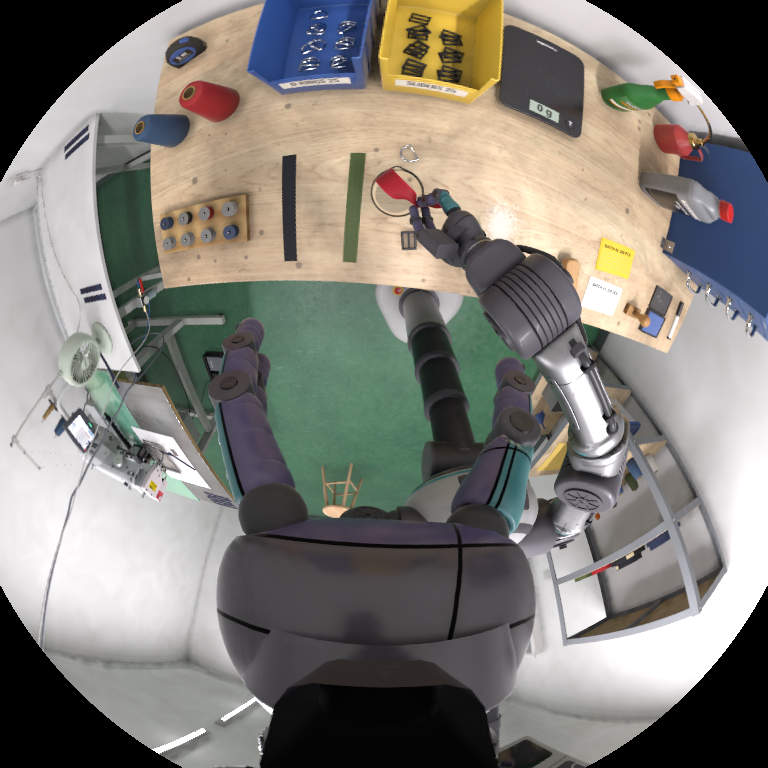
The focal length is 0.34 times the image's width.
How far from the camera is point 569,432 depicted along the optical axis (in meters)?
0.211

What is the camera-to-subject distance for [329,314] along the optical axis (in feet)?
4.748

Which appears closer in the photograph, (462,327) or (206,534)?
(462,327)

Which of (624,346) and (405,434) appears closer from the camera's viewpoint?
(624,346)

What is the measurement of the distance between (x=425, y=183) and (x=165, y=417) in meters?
1.259

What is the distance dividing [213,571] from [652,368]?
4941mm

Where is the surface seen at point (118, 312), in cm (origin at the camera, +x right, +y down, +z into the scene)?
(-95.9, -25.8, 56.6)

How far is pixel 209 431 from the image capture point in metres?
1.805

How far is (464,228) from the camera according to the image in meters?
0.189

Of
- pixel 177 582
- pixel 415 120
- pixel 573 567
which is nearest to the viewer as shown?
pixel 415 120

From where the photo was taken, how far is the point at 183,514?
7.258 feet

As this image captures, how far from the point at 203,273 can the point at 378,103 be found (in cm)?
46.2

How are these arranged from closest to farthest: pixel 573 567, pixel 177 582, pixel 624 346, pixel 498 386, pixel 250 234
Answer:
pixel 498 386 → pixel 250 234 → pixel 624 346 → pixel 573 567 → pixel 177 582

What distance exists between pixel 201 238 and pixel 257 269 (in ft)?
0.441

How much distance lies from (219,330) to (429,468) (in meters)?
1.646

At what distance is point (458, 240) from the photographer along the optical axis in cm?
19.6

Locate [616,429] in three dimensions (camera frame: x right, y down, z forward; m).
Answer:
(0.196, 0.038, 0.157)

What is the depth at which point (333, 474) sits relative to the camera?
2.550 metres

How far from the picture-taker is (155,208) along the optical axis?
307 mm

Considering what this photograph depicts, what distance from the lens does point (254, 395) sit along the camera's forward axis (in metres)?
0.059

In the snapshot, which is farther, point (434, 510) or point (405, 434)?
point (405, 434)

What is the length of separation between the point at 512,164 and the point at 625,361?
65.48 inches

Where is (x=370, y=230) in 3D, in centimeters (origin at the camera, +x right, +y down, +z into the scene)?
(-2.3, -26.1, 39.2)
